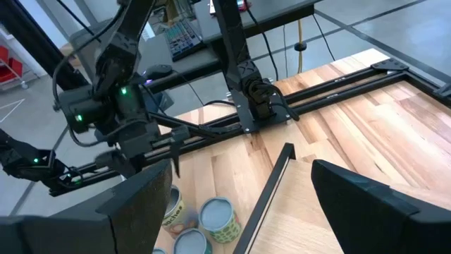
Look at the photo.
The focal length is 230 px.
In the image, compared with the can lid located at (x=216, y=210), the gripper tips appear higher.
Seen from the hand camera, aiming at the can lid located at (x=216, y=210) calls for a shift down.
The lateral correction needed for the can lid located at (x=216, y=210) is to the left.
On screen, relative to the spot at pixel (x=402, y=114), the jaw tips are lower.
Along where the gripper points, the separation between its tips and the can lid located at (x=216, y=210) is 24.0 cm.
